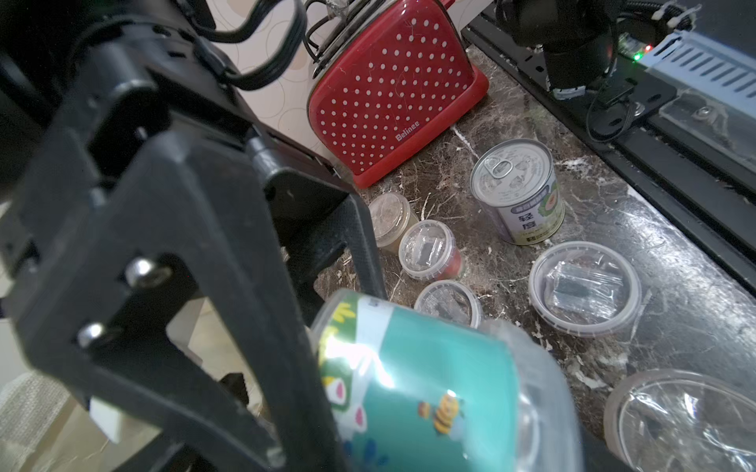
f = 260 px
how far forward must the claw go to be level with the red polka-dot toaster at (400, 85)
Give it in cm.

About 38.0 cm along the axis.

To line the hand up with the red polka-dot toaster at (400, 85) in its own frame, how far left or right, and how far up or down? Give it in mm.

The gripper should go 38 mm right and 97 mm up.

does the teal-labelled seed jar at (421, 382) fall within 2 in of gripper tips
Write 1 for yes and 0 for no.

1

